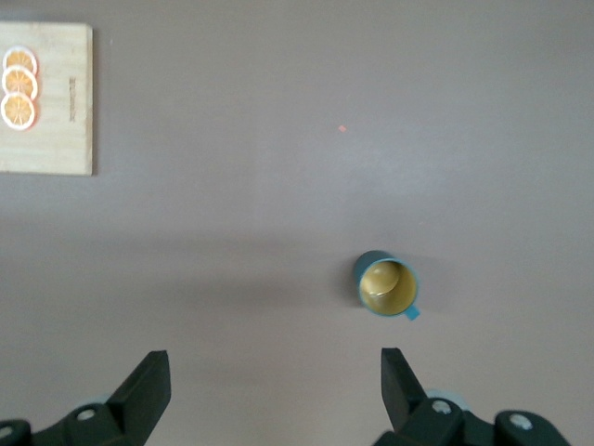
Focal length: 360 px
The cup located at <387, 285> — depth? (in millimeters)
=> ~578 mm.
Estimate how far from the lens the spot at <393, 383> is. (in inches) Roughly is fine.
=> ~5 in.
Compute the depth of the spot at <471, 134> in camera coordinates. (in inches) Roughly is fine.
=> ~22 in.
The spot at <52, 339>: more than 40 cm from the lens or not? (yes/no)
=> Yes.
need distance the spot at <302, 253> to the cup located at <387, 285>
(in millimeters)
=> ~147 mm.
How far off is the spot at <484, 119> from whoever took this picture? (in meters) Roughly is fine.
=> ~0.55 m.
